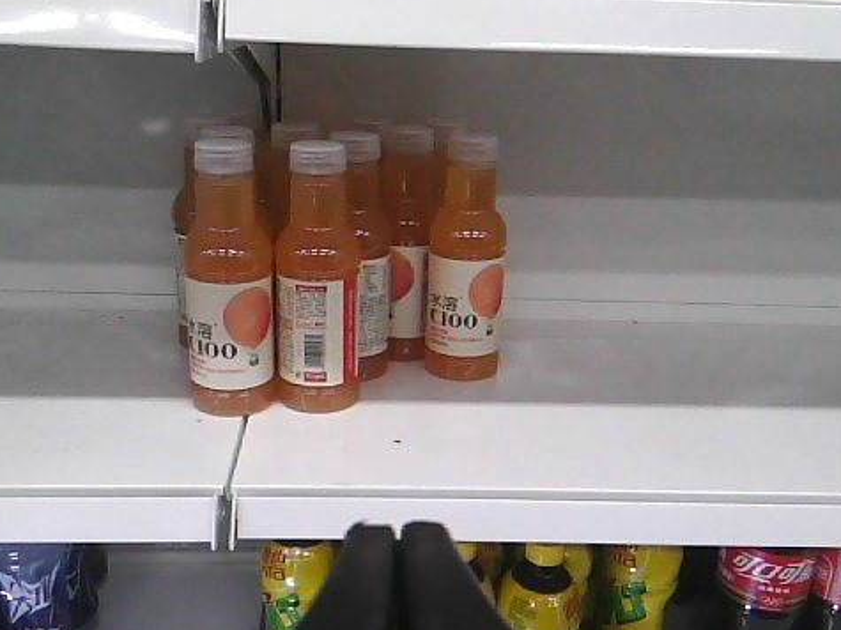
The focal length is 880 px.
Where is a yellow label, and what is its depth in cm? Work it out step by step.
Pixel: (638, 574)
Edge pixels: (598, 616), (663, 621)
Apparent size = √((663 - 598)² + (621 - 616)²) = 65 px
Real size ≈ 5.7 cm
Depth = focal length × real size / apparent size = 880 × 5.7 / 65 = 77.2 cm
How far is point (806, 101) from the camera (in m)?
0.813
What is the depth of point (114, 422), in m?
0.641
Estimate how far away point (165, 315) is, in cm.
84.5
